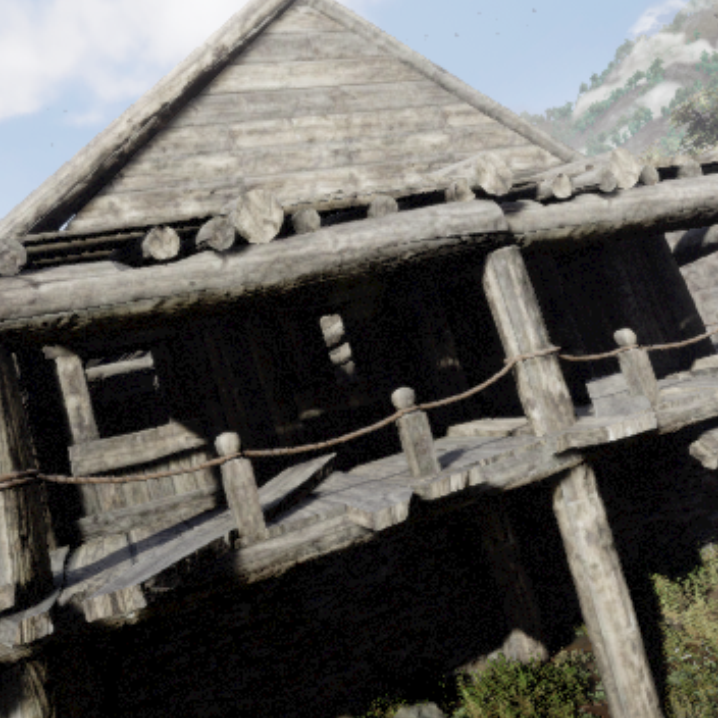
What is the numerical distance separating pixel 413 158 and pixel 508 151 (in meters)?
1.54

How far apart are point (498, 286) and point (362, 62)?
4.48 meters

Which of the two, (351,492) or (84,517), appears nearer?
(351,492)

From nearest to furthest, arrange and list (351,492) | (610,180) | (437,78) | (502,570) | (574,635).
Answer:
(351,492) < (610,180) < (502,570) < (574,635) < (437,78)

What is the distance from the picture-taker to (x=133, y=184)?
7.71 meters

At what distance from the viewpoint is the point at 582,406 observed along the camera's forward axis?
823 cm

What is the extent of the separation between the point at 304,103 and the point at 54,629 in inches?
272

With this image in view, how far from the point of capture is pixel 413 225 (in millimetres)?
5885

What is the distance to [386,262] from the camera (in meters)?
5.76

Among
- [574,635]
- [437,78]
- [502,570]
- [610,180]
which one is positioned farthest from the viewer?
[437,78]

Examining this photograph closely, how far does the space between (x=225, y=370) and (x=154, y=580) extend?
3.71 meters

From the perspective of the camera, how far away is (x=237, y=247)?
546 centimetres

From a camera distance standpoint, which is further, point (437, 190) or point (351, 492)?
point (437, 190)

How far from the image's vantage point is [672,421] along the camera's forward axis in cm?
648

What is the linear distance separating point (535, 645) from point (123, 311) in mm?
5880

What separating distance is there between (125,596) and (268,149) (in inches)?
239

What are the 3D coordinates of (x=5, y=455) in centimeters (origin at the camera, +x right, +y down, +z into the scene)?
(-240, 66, 438)

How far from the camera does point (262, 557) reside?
15.1 ft

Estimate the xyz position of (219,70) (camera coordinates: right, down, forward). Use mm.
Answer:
(-1704, -3487, 8242)

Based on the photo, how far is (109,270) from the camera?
5.00 metres

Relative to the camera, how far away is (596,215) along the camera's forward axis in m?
6.83

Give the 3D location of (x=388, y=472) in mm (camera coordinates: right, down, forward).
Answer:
(280, 1087, 6142)

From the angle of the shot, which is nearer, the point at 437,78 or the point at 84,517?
the point at 84,517
